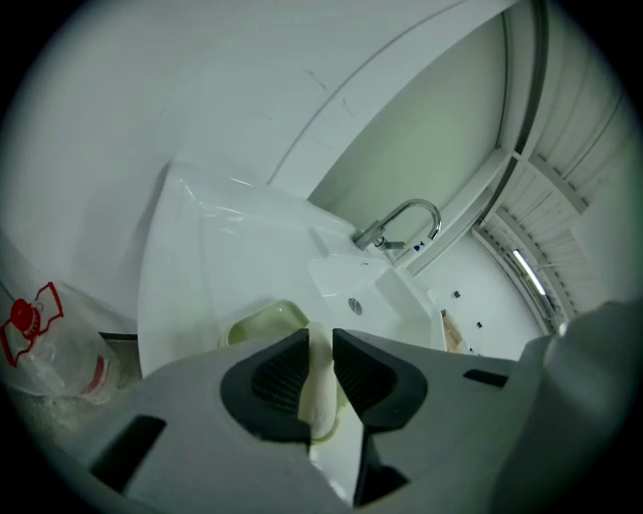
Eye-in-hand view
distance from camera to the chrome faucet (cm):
49.9
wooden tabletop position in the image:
not in frame
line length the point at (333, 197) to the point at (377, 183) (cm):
23.2
